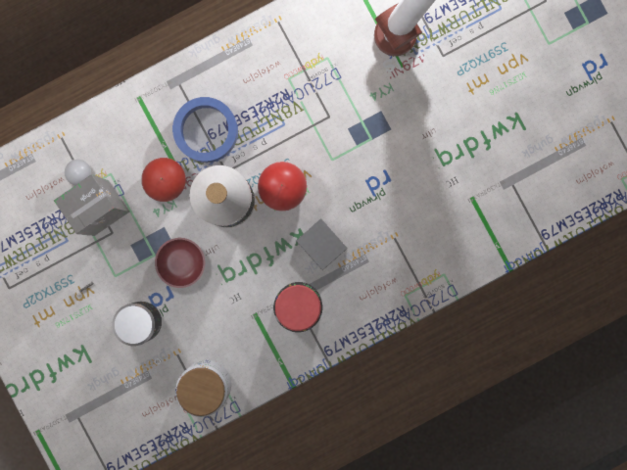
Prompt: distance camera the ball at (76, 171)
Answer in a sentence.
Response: The camera is 2.53 m from the ball at (76, 171).

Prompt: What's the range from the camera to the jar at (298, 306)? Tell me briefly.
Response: 2.42 m, roughly.

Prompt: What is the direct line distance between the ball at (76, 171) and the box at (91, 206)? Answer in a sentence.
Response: I'd say 0.17 m.

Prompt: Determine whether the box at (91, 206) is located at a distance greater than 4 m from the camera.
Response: No

